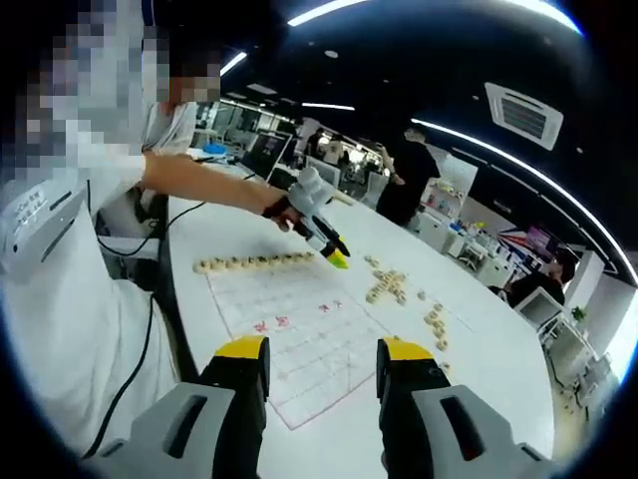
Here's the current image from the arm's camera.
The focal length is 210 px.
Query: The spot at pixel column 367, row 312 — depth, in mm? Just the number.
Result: 381
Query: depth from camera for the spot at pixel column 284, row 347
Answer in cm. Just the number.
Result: 25.1
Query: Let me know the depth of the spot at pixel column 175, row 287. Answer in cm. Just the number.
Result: 25.5
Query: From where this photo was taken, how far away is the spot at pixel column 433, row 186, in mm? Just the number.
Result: 3709
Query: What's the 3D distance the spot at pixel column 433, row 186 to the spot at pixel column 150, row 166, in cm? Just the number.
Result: 438.4
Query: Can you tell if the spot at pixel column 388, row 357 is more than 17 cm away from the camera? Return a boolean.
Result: False
